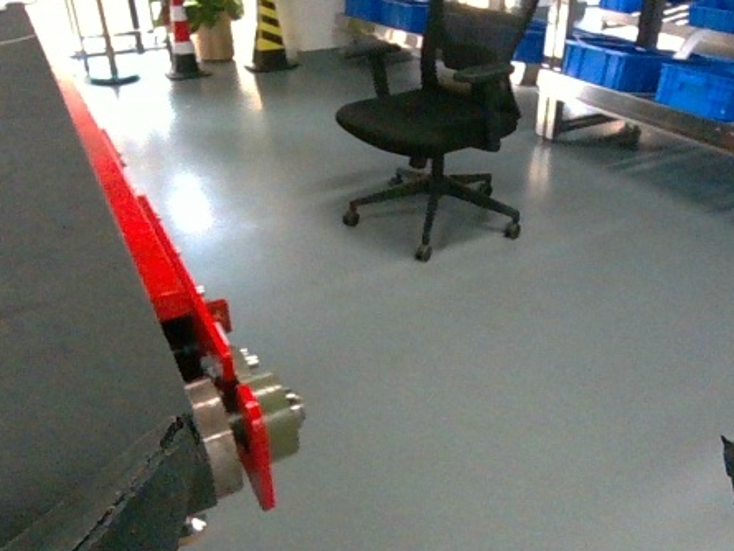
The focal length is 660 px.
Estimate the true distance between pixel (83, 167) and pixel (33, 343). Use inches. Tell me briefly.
Straight line: 15.0 inches.
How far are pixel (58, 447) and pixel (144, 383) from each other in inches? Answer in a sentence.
The distance is about 2.7 inches.
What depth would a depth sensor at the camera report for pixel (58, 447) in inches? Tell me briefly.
16.1 inches.
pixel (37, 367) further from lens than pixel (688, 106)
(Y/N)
N.
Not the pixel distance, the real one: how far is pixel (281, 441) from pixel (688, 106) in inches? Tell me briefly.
96.9 inches or so.
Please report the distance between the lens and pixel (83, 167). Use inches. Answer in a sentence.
Its depth is about 32.2 inches.
